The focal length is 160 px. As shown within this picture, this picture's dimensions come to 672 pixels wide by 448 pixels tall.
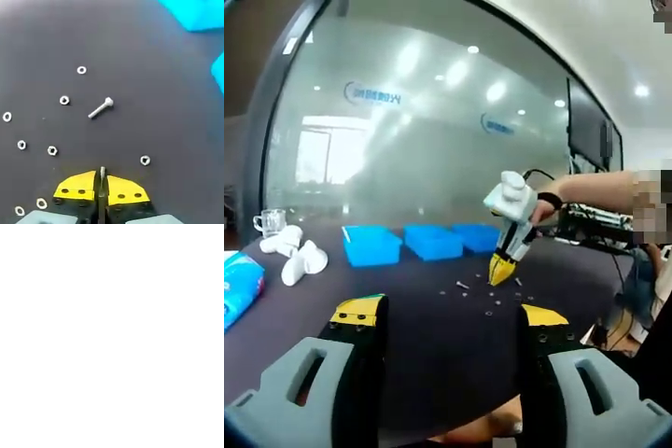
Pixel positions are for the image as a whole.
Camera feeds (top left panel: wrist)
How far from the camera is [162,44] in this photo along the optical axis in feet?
0.57

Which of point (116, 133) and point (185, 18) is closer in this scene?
point (116, 133)

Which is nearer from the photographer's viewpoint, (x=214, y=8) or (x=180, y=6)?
(x=214, y=8)

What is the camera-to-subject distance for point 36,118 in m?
0.14

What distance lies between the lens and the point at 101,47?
16.6 centimetres

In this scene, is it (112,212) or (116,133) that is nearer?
(112,212)

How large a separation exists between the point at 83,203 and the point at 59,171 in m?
0.06

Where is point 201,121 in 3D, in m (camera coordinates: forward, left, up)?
(0.145, -0.091, -0.011)

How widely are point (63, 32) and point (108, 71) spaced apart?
8.0cm

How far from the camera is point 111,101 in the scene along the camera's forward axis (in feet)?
0.47

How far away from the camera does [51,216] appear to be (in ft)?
0.18

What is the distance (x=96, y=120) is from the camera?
14.1cm

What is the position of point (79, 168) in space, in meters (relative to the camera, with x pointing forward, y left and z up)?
(0.127, 0.027, -0.048)

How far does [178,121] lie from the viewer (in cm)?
14.4

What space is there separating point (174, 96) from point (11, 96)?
166 mm

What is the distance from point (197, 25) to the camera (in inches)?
6.95

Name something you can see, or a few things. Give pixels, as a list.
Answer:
- screw (102,174)

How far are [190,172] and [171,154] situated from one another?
2.8 cm
